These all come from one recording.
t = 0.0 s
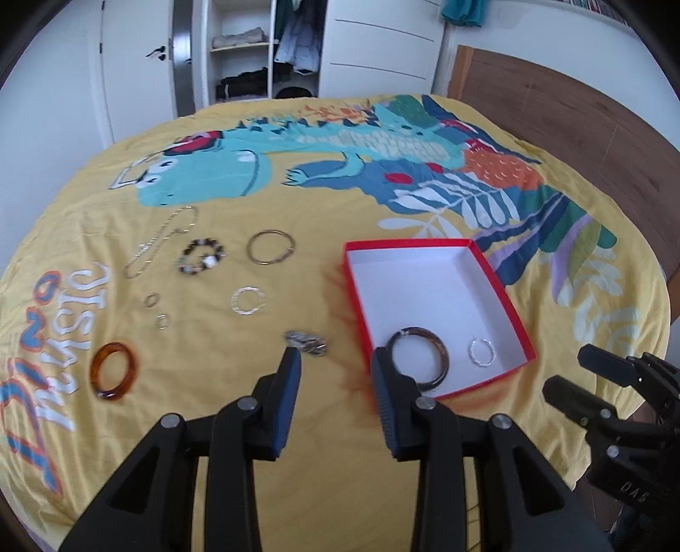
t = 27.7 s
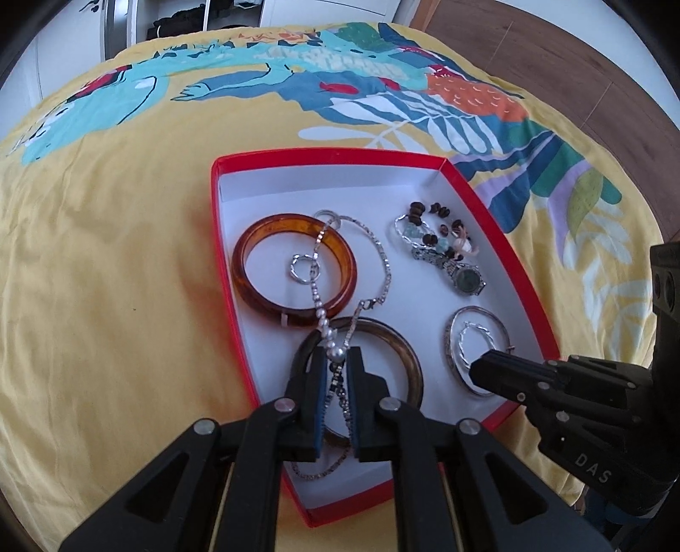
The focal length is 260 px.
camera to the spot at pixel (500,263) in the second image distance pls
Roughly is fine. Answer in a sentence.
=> It's roughly 19 centimetres from the lens.
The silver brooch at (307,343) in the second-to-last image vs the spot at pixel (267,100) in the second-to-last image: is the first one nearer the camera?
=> yes
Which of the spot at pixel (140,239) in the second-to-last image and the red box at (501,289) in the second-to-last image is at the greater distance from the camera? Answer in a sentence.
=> The more distant is the spot at pixel (140,239) in the second-to-last image.
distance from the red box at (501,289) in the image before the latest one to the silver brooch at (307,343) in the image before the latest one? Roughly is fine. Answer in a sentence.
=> It's about 26 centimetres.
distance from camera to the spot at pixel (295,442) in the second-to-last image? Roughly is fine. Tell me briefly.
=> Looks like 21 centimetres.
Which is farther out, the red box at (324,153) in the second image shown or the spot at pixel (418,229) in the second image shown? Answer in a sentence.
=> It would be the spot at pixel (418,229) in the second image shown.
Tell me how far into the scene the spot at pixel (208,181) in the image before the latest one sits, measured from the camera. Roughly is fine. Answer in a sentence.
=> The spot at pixel (208,181) in the image before the latest one sits about 47 centimetres away.
